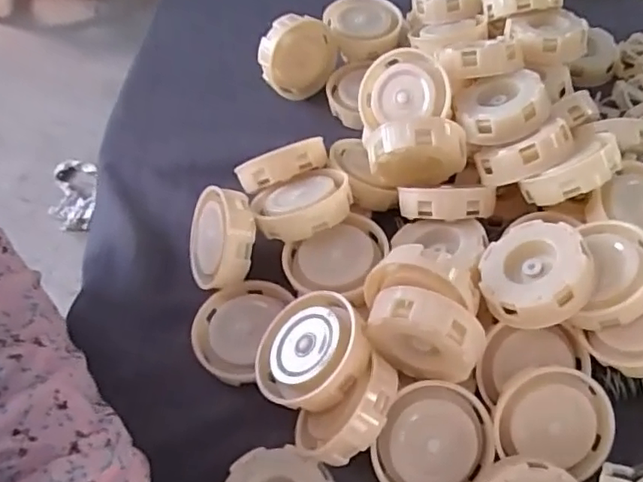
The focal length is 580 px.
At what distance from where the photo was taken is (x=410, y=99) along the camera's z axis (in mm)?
407

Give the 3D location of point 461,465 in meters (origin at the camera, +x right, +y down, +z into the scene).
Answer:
(0.078, 0.124, 0.311)

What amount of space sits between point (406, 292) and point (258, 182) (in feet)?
0.514

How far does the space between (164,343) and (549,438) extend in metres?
0.253

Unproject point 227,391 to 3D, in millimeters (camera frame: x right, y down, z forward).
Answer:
(-56, 96, 382)

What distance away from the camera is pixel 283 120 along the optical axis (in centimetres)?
49.0

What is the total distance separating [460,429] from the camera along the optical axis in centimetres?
31.2

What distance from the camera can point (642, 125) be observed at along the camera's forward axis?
0.395 metres

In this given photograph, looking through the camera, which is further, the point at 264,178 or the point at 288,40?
the point at 288,40

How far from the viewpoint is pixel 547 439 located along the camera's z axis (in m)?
0.309

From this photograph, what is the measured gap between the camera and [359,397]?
0.318 m

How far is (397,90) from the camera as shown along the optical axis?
412 millimetres

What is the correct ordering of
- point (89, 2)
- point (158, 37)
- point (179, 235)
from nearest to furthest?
point (179, 235) → point (158, 37) → point (89, 2)

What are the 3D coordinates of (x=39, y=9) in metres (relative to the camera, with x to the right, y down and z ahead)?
(-0.796, -0.670, 1.857)

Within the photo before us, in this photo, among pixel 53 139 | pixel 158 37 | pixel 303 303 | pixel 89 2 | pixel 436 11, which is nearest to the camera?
pixel 303 303

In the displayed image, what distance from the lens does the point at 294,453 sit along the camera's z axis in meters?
0.334

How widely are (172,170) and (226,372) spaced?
18.9cm

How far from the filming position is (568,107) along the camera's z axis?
40.6 cm

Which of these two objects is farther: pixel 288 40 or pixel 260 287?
pixel 288 40

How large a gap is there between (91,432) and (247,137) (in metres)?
0.245

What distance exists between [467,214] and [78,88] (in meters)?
1.481

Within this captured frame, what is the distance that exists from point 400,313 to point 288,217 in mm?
110
